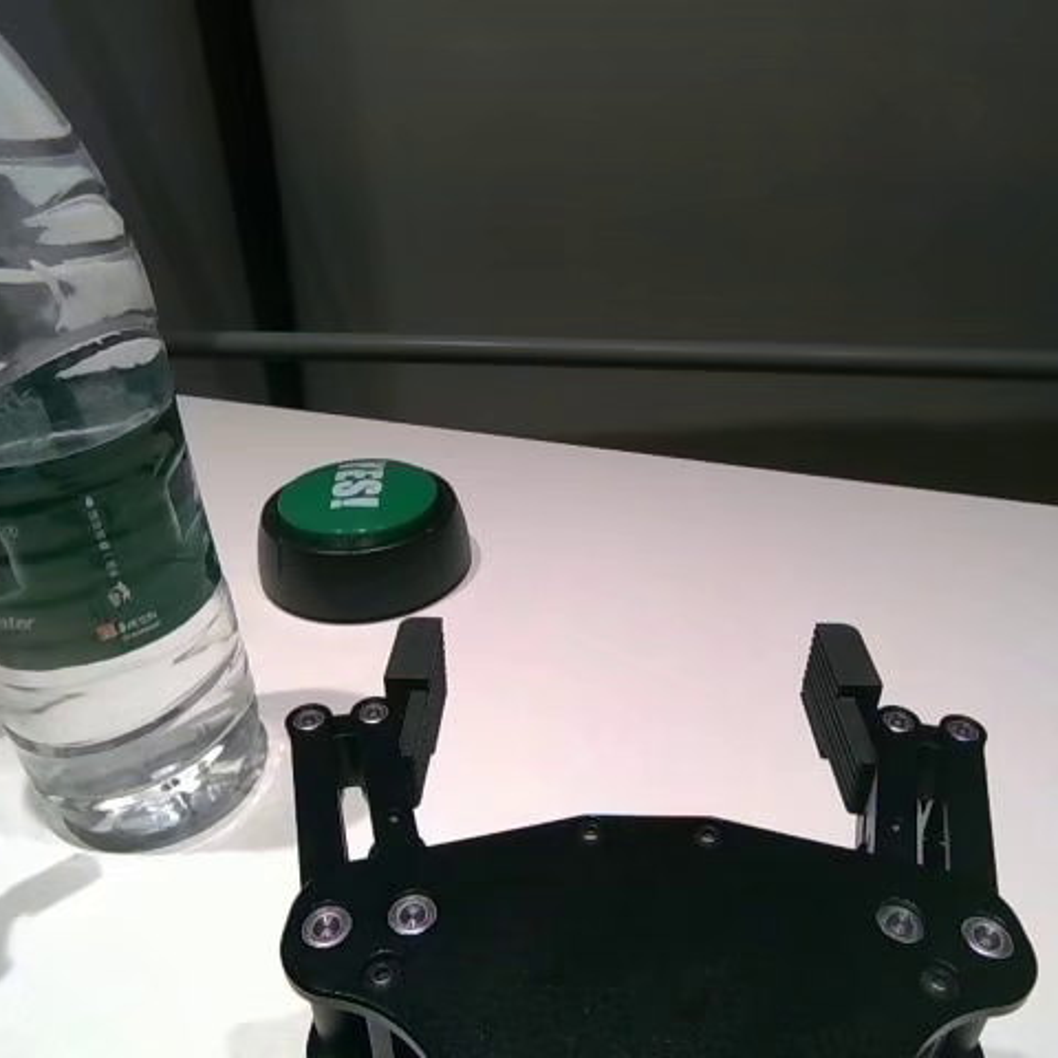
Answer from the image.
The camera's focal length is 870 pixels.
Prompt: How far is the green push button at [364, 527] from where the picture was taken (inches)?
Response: 12.9 in.

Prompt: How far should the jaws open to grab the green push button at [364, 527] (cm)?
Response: 8.3 cm.

